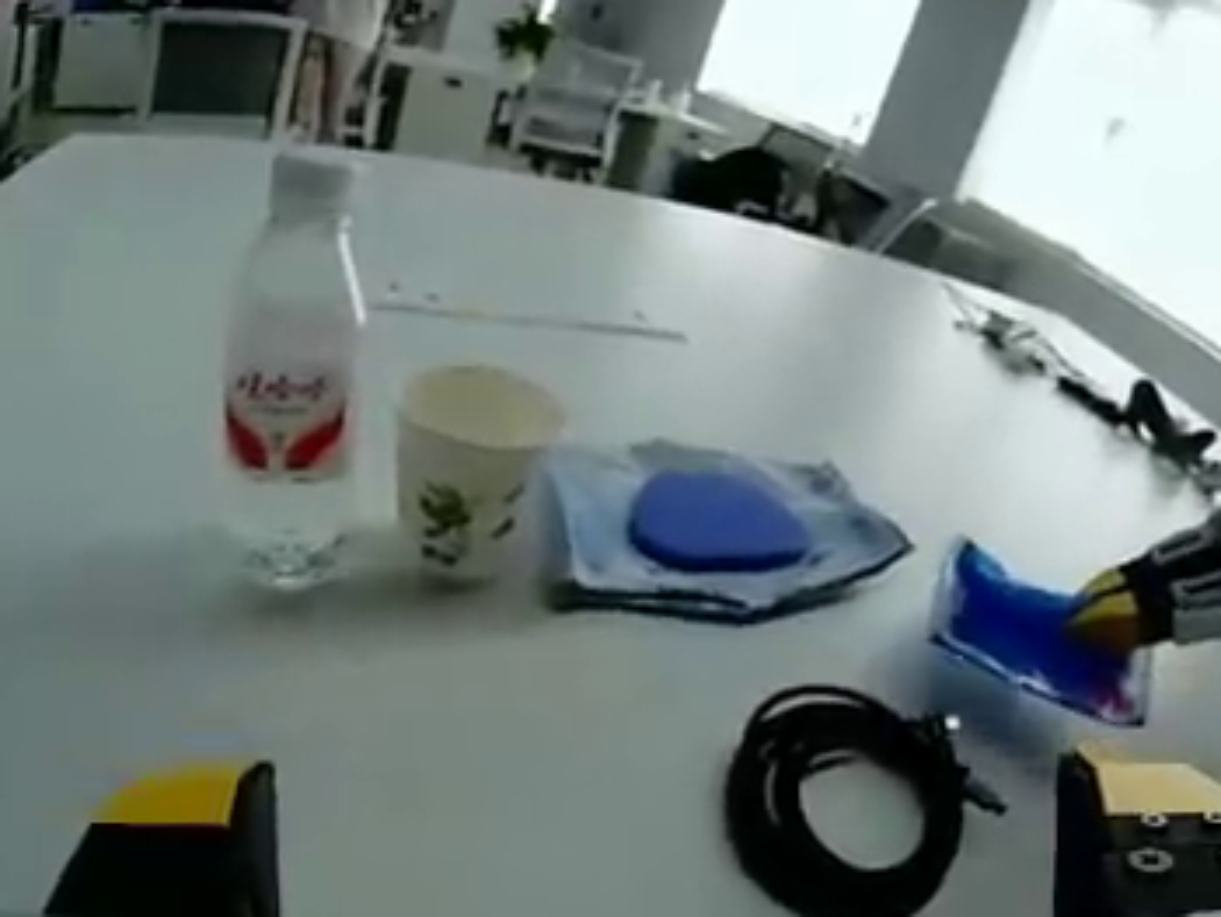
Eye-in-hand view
how long the paper cup at pixel (476, 423) in real life
Report lengths in inches. Return JSON. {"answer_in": 3.5}
Which is farther away in this picture, the paper cup at pixel (476, 423) or the blue disc at pixel (699, 521)? Return JSON. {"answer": "blue disc"}
Verify: width of the paper cup at pixel (476, 423) > 1 inch? Return JSON. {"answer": true}
